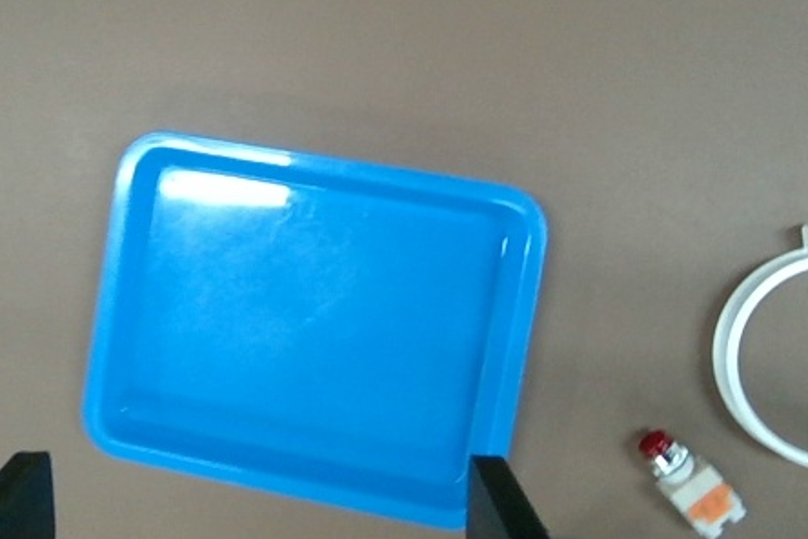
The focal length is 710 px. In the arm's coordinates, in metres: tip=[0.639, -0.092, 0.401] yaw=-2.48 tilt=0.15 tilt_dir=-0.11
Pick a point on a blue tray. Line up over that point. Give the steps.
Blue tray: at (317, 319)
Spot straight below the gripper: (347, 313)
Offset right in the image ≈ -0.024 m
Offset up in the image ≈ -0.005 m
Image right, in the arm's axes = (cos(yaw), sin(yaw)) = (cos(-2.48), sin(-2.48)) = (-0.789, -0.614)
Image up, in the arm's axes = (-sin(yaw), cos(yaw)) = (0.614, -0.789)
Move = offset right × image right + offset up × image up = -0.024 × (-0.789, -0.614) + (-0.005) × (0.614, -0.789) = (0.016, 0.019) m
New position = tip + move = (0.639, -0.092) + (0.016, 0.019) = (0.655, -0.073) m
Distance to move = √(0.016² + 0.019²) = 0.025 m
Lined up before the move (within 0.02 m)? 0.025 ≥ 0.02, so no
